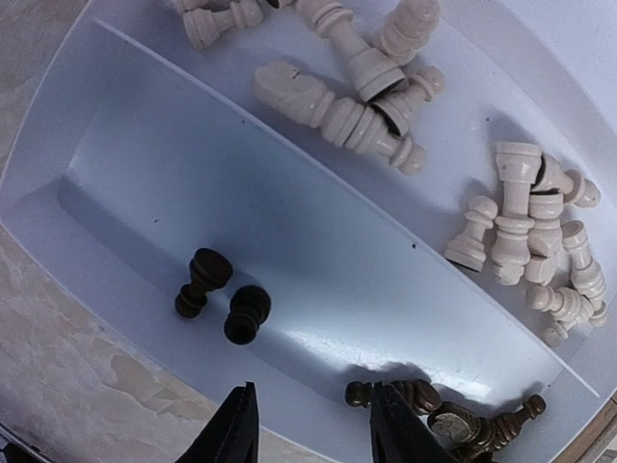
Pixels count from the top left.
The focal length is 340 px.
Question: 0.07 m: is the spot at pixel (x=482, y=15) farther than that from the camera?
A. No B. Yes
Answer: B.

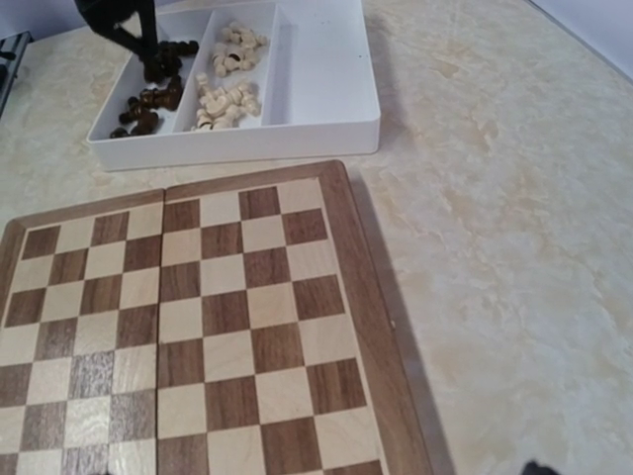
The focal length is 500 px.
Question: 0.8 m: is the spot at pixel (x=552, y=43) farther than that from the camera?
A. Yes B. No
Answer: B.

